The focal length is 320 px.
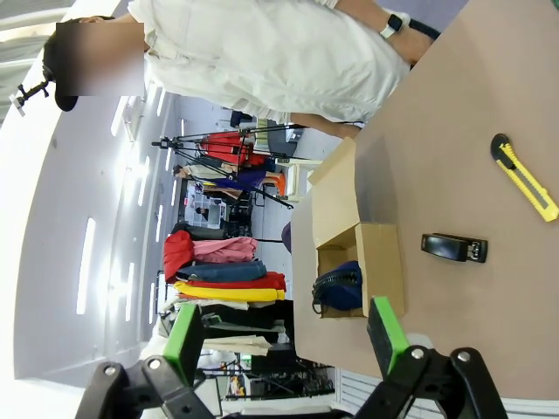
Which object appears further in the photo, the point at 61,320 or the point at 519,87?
the point at 61,320

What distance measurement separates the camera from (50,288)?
7.290 ft

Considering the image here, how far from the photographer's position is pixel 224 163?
14.019 feet

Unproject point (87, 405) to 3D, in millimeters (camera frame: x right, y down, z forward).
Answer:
(-57, 56, 69)

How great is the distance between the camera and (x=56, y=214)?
7.693ft

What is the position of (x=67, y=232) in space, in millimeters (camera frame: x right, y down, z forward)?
(-2072, 156, 2609)

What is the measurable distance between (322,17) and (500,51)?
0.391 metres

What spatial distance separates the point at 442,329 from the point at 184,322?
0.472 m

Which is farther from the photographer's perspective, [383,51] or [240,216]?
[240,216]

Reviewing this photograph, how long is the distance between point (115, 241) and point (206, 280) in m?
2.834

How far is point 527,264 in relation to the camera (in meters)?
0.307

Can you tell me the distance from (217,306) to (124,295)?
3.463m

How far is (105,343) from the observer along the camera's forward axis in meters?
3.617

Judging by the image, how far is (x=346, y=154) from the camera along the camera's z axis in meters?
0.688

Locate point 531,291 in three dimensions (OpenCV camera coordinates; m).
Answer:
(0.312, 0.093, 0.295)

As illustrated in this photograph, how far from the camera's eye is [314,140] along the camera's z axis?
3584 mm

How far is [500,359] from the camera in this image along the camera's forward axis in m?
0.323

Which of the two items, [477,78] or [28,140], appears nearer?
[477,78]

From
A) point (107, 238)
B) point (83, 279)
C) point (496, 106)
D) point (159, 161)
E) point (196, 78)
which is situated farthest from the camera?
point (159, 161)

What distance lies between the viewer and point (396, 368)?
0.293 feet

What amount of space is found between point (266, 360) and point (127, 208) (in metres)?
3.392

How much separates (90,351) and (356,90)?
3875 millimetres

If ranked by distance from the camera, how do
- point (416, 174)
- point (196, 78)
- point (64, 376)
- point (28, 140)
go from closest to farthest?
1. point (416, 174)
2. point (196, 78)
3. point (28, 140)
4. point (64, 376)
